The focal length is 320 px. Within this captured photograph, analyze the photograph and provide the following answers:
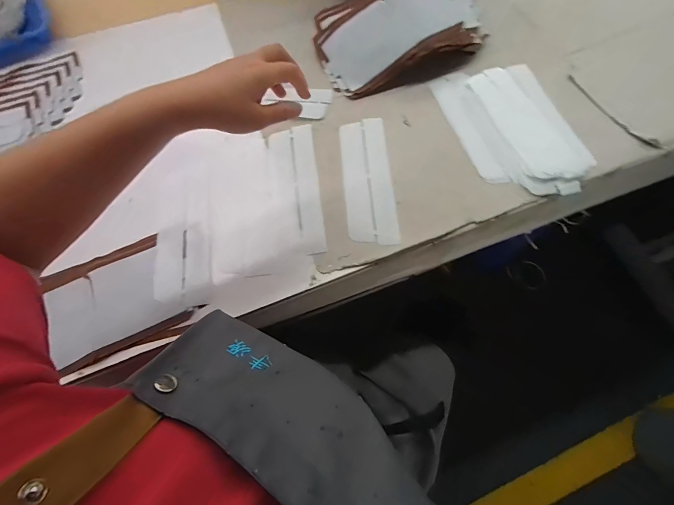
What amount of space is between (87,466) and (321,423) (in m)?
0.145

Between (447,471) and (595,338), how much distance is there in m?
0.691

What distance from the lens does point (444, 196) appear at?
0.462 meters

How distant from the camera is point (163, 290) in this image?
408mm

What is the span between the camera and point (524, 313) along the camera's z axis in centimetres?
121.3

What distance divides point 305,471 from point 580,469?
1.176 m

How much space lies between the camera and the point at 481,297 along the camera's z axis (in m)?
1.266

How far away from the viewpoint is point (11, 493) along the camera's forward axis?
0.421 feet

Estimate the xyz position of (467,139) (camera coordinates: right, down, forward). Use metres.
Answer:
(0.205, -0.177, 0.500)

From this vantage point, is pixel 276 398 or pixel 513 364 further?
pixel 513 364

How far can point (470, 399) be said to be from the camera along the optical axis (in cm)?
113.8

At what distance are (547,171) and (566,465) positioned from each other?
1003 mm

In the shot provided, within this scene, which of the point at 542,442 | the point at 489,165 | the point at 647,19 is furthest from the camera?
the point at 542,442

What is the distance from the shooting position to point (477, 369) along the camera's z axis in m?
1.190

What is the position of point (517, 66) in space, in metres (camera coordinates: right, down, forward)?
(0.321, -0.331, 0.566)

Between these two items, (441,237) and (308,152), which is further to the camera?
(308,152)

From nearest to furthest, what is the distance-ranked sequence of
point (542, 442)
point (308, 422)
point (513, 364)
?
point (308, 422) → point (542, 442) → point (513, 364)

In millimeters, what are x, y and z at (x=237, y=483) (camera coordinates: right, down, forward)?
(-57, 133, 184)

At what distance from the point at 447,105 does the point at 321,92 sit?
216 millimetres

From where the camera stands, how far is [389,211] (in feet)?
1.478

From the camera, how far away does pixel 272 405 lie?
242 mm

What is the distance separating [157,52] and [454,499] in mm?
1370
